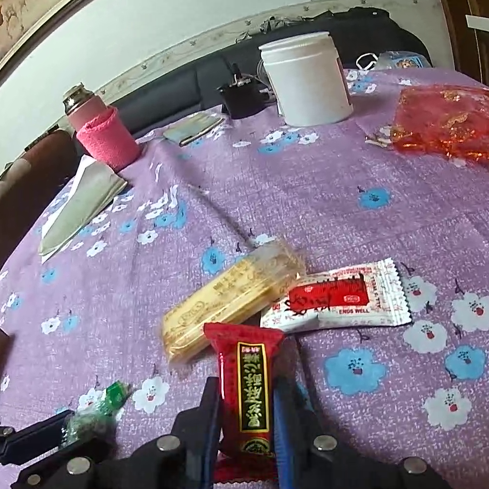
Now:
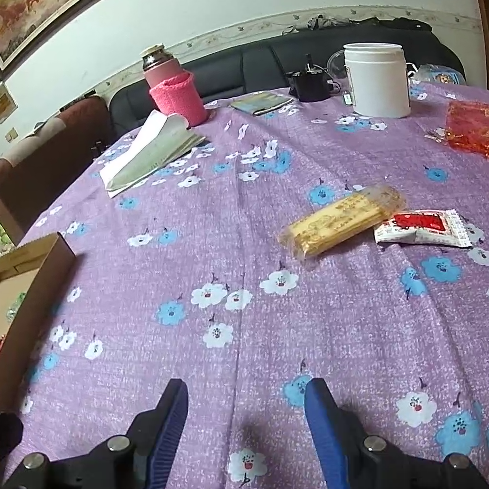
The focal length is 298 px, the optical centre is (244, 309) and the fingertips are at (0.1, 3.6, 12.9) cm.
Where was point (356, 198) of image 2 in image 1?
[241, 269]
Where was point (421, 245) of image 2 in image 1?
[330, 331]
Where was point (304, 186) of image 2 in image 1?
[197, 247]
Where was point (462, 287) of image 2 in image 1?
[382, 400]
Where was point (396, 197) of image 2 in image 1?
[294, 262]
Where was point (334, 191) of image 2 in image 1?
[225, 255]
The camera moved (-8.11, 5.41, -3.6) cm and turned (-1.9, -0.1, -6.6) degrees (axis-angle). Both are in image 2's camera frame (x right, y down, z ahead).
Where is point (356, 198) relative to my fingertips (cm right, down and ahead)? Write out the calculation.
Same point in image 1: (241, 269)
Lens distortion: too large to triangulate
Depth by eye: about 19.7 cm
Right of the camera: about 8.3 cm
Down from the camera: about -8.1 cm
From the fingertips = (right, down, depth) - fingertips = (8.3, -8.1, 19.7) - (0.1, 3.6, 12.9) = (8.2, -11.7, 6.8) cm
Between the fingers? no
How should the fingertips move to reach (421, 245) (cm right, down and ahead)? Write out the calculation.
Same point in image 1: (330, 331)
Lens distortion: too large to triangulate
Depth by eye: about 17.6 cm
Right of the camera: about 12.2 cm
Down from the camera: about -4.4 cm
From the fingertips = (right, down, depth) - fingertips = (12.2, -4.4, 17.6) - (0.1, 3.6, 12.9) = (12.1, -8.0, 4.7) cm
Between the fingers? no
